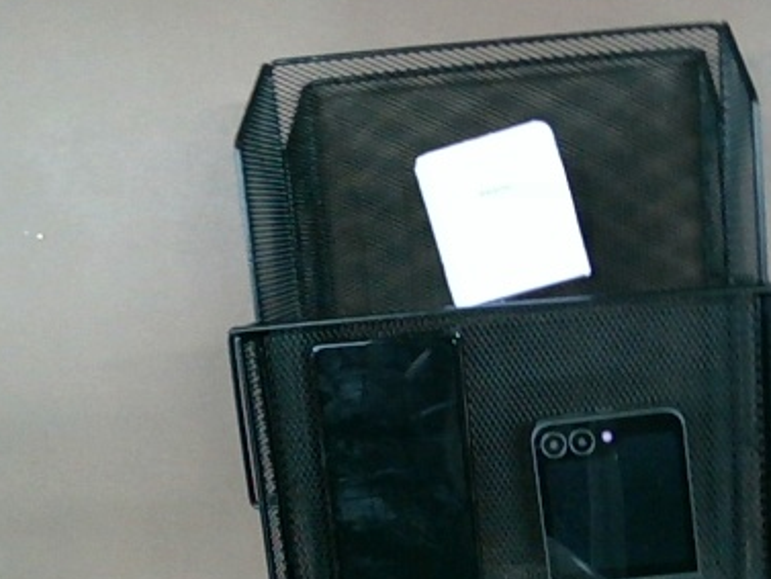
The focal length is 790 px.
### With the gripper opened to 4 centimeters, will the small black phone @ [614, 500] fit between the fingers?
No

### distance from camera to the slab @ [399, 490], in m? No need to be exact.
Approx. 0.38 meters

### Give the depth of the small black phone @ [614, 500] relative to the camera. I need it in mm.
Approx. 371 millimeters

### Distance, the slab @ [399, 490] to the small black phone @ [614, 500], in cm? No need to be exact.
Approx. 10 centimeters

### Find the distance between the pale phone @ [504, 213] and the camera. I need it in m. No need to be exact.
Approx. 0.41 meters

